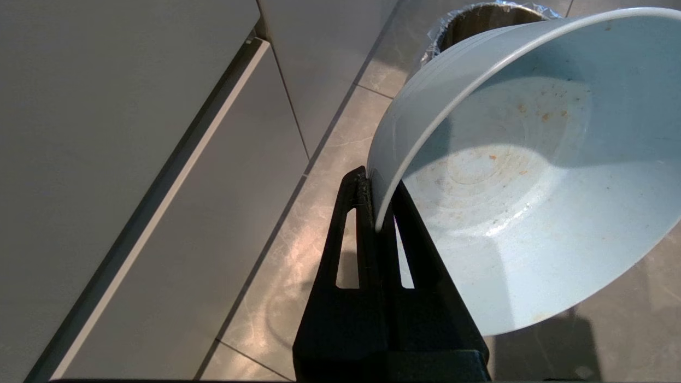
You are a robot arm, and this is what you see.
distance camera to pixel (353, 26) - 54 cm
distance camera to pixel (643, 278) - 65 cm
distance camera to pixel (257, 306) - 65 cm
distance camera to pixel (104, 296) - 26 cm
distance camera to pixel (500, 359) - 61 cm
distance camera to pixel (311, 71) - 46 cm
